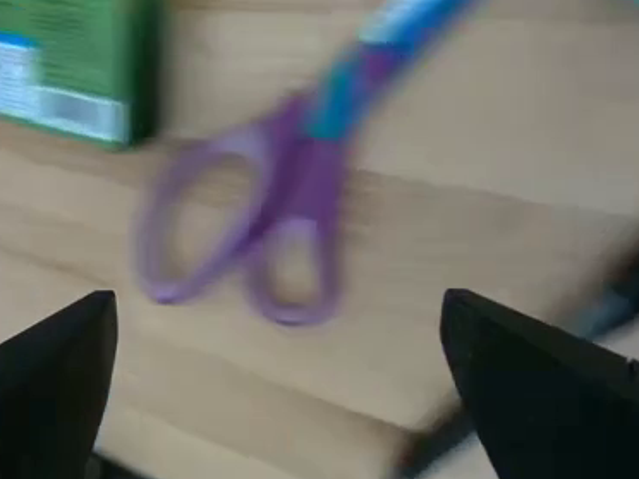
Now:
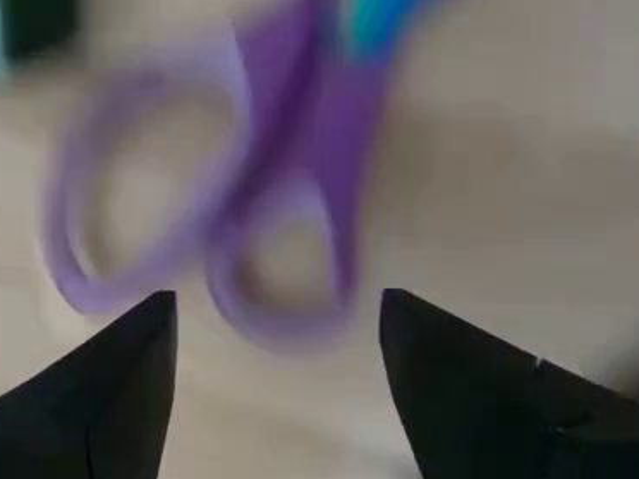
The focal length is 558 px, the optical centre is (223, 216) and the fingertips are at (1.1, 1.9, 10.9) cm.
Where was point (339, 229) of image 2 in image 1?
[325, 247]
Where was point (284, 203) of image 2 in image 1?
[286, 229]
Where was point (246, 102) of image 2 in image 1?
[263, 164]
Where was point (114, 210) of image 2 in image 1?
[182, 234]
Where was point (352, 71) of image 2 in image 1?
[326, 147]
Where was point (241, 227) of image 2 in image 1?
[263, 244]
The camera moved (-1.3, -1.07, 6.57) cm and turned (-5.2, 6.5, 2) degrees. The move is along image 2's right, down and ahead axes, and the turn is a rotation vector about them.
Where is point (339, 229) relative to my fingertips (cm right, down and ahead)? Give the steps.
Same point in image 1: (325, 247)
Lens distortion: small
With the camera's turn undone = (325, 247) rotated by (5.2, -6.5, -2) degrees = (261, 194)
Parallax in x = 261 − 339 = -78 px
Pixels from centre = 261 − 223 = 38 px
Depth = (focal length × move right − pixels from centre × move ahead) / parallax = (558 × (-1.3) − 38 × 6.57) / (-78) = (-725.4 − 249.66) / (-78) = -975.06 / (-78) = 12.5 cm
Right of the camera = (x − centre x) × depth / focal length = (339 − 223) × 12.5 / 558 = 2.6 cm
Down from the camera = (y − centre y) × depth / focal length = (229 − 216) × 12.5 / 558 = 0.3 cm
From the fingertips = (right, down, depth) − fingertips = (2.6, 0.3, 12.5) − (1.1, 1.9, 10.9) = (1.5, -1.6, 1.6) cm
Between the fingers? no
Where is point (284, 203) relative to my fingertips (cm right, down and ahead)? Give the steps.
Same point in image 1: (286, 229)
Lens distortion: small
With the camera's turn undone = (286, 229) rotated by (5.2, -6.5, -2) degrees = (222, 177)
Parallax in x = 222 − 284 = -62 px
Pixels from centre = 222 − 223 = -1 px
Depth = (focal length × move right − pixels from centre × move ahead) / parallax = (558 × (-1.3) − (-1) × 6.57) / (-62) = (-725.4 − (-6.57)) / (-62) = -718.83 / (-62) = 11.6 cm
Right of the camera = (x − centre x) × depth / focal length = (284 − 223) × 11.6 / 558 = 1.3 cm
Down from the camera = (y − centre y) × depth / focal length = (203 − 216) × 11.6 / 558 = -0.3 cm
From the fingertips = (right, down, depth) − fingertips = (1.3, -0.3, 11.6) − (1.1, 1.9, 10.9) = (0.2, -2.2, 0.7) cm
Between the fingers? maybe
